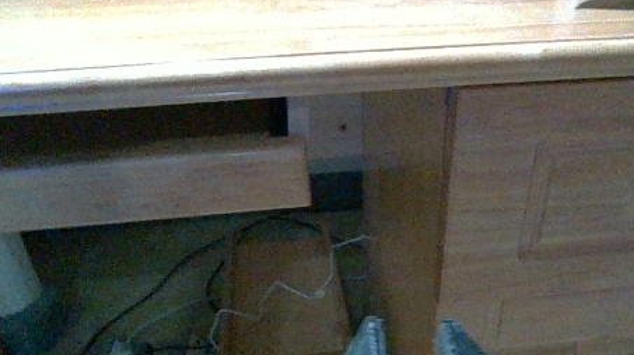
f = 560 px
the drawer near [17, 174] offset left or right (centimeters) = left: 22.5
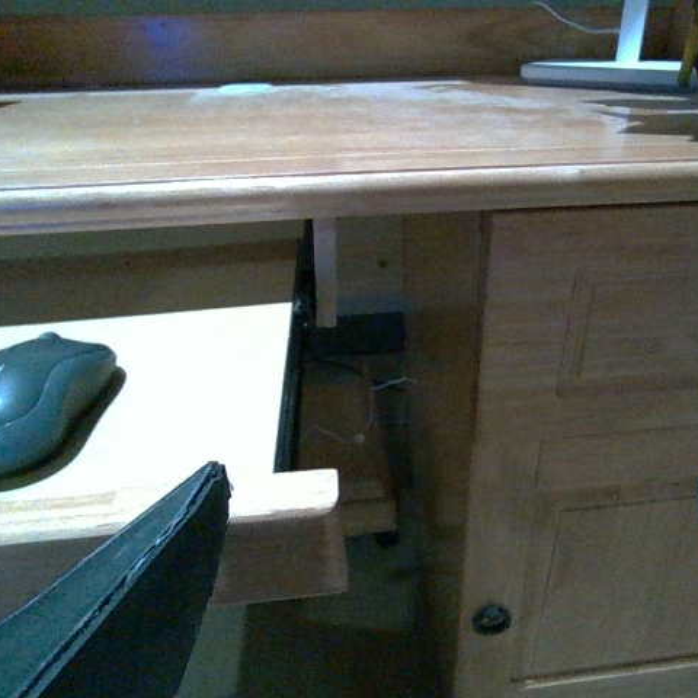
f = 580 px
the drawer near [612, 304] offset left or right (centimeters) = right: 13.4
